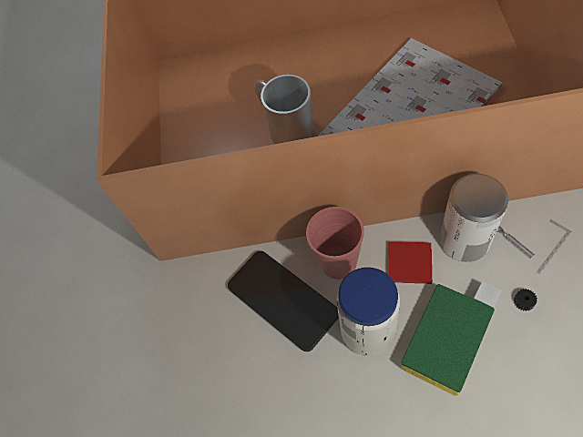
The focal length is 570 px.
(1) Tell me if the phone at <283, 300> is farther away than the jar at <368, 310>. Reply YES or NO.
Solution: YES.
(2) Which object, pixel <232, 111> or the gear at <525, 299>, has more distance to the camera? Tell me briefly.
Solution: pixel <232, 111>
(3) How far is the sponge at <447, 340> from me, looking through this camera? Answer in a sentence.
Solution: It's roughly 0.690 m from the lens.
